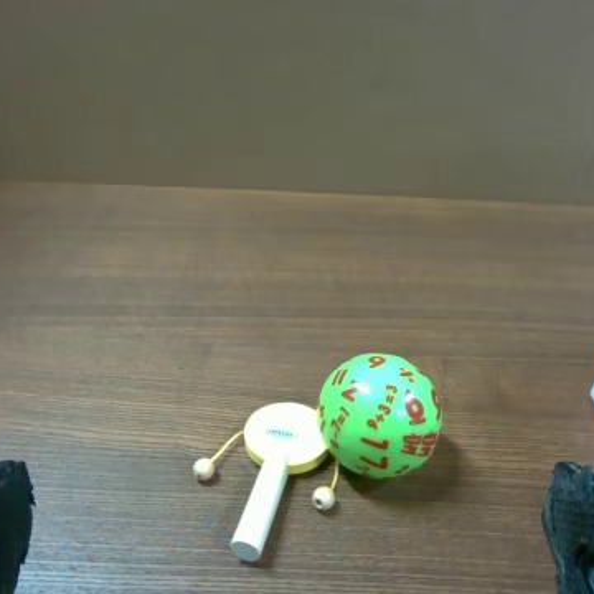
**open gripper how much for the green ball? (in inches)**
2.4

**Guess how far the green ball is from the lens. (in inches)**
10.3

